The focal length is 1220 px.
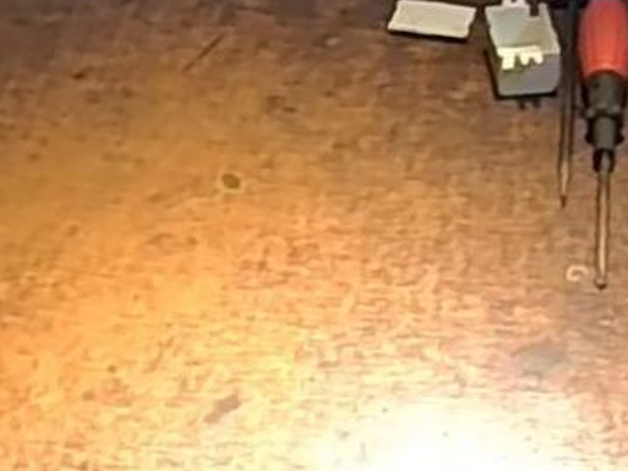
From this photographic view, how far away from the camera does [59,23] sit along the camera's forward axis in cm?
61.3

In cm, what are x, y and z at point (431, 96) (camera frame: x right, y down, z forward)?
(5.3, -6.3, 55.1)

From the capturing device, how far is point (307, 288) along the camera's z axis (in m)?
0.463

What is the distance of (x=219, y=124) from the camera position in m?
0.544

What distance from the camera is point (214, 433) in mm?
416

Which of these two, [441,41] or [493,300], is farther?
[441,41]

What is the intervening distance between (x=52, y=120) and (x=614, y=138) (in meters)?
0.246

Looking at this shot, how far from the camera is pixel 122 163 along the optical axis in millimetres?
528

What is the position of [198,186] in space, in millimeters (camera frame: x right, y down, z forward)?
(-47, -21, 514)

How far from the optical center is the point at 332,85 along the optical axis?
22.14 inches

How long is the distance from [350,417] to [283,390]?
0.086ft

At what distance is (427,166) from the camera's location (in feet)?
1.685

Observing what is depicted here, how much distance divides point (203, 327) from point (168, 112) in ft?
0.447

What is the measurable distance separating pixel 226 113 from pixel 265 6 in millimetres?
93

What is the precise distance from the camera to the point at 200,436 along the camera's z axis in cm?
41.6

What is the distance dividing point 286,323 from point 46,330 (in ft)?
0.281

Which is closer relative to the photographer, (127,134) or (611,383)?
(611,383)

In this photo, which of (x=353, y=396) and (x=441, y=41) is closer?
(x=353, y=396)

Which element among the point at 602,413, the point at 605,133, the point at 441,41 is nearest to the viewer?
the point at 602,413

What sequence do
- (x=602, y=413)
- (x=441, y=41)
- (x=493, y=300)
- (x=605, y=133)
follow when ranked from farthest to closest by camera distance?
(x=441, y=41) > (x=605, y=133) > (x=493, y=300) > (x=602, y=413)

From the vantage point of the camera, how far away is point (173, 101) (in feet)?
1.834

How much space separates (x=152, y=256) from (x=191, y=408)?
0.079 meters

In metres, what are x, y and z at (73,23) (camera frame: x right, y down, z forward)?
(-0.117, -0.104, 0.613)
